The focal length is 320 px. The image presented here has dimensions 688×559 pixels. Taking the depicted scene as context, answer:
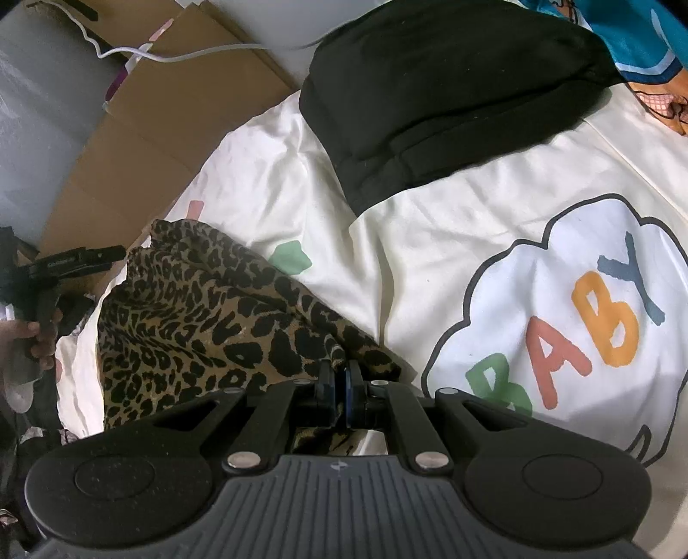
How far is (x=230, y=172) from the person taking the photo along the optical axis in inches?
14.50

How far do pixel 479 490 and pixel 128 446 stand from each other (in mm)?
72

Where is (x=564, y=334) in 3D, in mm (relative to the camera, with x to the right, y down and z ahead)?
(108, 20, 128)

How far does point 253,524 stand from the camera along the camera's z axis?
0.039 metres

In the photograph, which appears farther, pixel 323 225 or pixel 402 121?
pixel 323 225

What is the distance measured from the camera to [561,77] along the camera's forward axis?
0.142 m

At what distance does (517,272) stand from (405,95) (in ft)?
0.482

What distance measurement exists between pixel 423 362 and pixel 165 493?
144 mm

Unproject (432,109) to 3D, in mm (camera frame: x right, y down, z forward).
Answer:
(60, -122, 182)

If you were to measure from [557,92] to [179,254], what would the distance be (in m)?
0.362

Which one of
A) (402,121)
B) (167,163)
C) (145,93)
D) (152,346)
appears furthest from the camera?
(167,163)

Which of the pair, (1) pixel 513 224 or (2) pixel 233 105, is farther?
(2) pixel 233 105

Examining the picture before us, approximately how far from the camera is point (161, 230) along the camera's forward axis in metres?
0.354

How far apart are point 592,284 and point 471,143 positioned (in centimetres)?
11.5

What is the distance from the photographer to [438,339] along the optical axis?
165mm

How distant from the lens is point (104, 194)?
18.80 inches

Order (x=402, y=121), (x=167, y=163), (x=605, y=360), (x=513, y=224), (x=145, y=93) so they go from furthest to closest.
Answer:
(x=167, y=163), (x=145, y=93), (x=402, y=121), (x=513, y=224), (x=605, y=360)

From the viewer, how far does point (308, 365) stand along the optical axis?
0.578 feet

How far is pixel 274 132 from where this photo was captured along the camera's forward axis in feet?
1.090

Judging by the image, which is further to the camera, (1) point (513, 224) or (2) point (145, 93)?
(2) point (145, 93)

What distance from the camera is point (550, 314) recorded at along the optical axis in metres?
0.134

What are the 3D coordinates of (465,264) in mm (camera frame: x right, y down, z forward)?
(67, -16, 166)

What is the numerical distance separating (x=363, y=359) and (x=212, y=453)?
116mm
